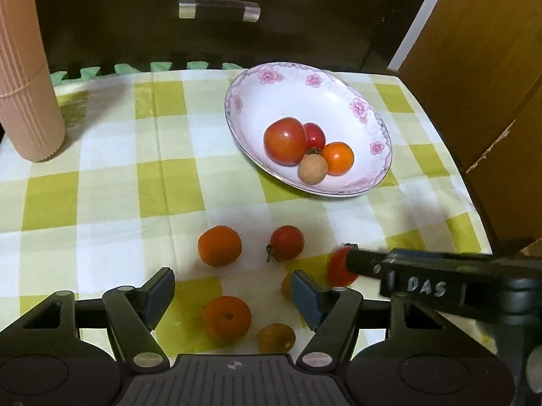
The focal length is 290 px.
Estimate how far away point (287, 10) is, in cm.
28.1
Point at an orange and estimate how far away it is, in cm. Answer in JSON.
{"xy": [226, 316], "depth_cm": 18.3}
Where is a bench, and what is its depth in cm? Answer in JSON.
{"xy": [109, 195], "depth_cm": 23.2}
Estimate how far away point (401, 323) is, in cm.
7.0
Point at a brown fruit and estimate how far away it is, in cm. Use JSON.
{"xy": [276, 338], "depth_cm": 18.3}
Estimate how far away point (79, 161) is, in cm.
24.1
